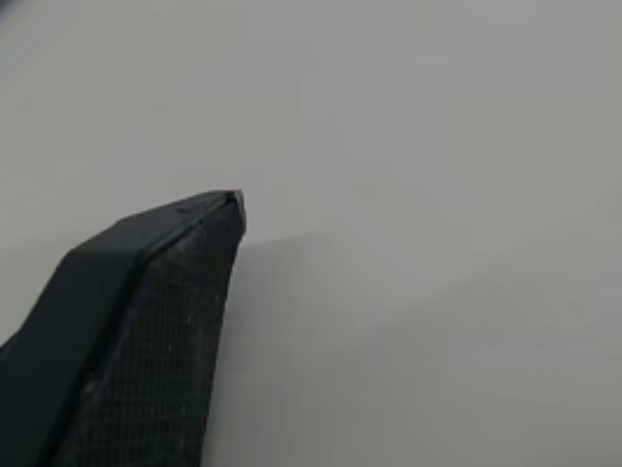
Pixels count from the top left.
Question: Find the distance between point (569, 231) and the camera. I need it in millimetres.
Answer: I'd say 120 millimetres.

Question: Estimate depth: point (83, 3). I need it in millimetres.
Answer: About 160 millimetres from the camera.

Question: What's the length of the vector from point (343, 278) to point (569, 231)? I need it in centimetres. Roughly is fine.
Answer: Roughly 3 centimetres in a straight line.

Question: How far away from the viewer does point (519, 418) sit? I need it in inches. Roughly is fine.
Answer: 4 inches or so.

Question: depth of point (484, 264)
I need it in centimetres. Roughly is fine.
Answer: The depth is 12 centimetres.

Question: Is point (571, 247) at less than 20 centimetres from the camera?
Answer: Yes

